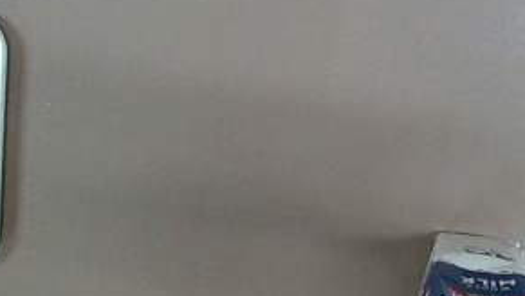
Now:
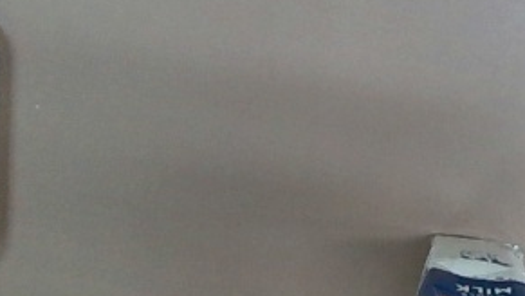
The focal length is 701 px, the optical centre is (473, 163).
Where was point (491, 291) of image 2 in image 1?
[496, 283]
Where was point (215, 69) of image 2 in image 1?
[224, 68]
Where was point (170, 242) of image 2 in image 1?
[177, 238]
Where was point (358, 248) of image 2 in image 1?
[362, 244]
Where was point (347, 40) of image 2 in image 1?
[354, 40]
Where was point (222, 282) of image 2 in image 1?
[228, 278]
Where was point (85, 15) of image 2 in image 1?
[97, 14]
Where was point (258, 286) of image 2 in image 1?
[264, 282]
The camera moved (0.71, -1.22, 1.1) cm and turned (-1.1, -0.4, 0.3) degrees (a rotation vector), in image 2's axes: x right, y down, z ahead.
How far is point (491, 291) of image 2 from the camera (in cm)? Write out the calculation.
Same point in image 1: (496, 283)
Lens distortion: small
Without the rotation = (496, 283) rotated by (1.1, 0.4, -0.3) degrees = (501, 269)
Shift in y = 269 - 291 = -22 px
Pixels from centre = 269 - 163 = 106 px
Depth = (focal length * move down - pixels from centre * move ahead) / shift = (701 * (-1.22) - 106 * 1.1) / (-22) = (-855.22 - 116.6) / (-22) = -971.82 / (-22) = 44.2 cm
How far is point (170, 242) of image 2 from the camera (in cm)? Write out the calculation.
Same point in image 1: (177, 238)
Lens distortion: small
Without the rotation = (177, 238) rotated by (1.1, 0.4, -0.3) degrees = (184, 226)
Shift in y = 226 - 242 = -16 px
Pixels from centre = 226 - 163 = 63 px
Depth = (focal length * move down - pixels from centre * move ahead) / shift = (701 * (-1.22) - 63 * 1.1) / (-16) = (-855.22 - 69.3) / (-16) = -924.52 / (-16) = 57.8 cm
